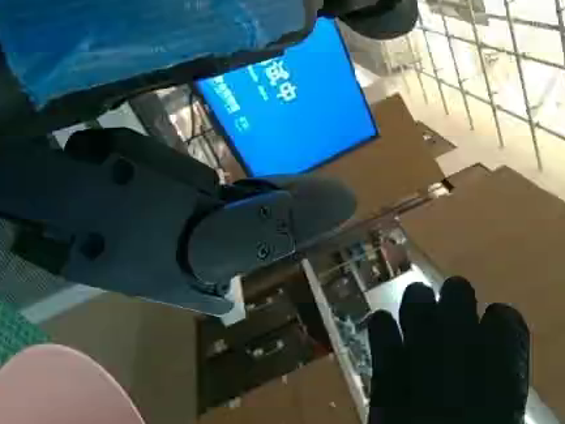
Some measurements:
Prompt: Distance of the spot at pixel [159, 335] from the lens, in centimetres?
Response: Estimated at 291.2 centimetres.

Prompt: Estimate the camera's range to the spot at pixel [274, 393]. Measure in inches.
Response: It's about 112.9 inches away.

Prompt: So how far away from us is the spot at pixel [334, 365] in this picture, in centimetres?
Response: The spot at pixel [334, 365] sits about 291.0 centimetres away.

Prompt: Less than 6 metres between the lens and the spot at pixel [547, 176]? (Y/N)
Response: Y

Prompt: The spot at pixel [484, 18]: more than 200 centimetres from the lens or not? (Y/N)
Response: Y

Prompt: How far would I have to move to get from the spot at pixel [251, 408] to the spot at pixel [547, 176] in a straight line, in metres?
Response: Estimated: 2.733 metres.

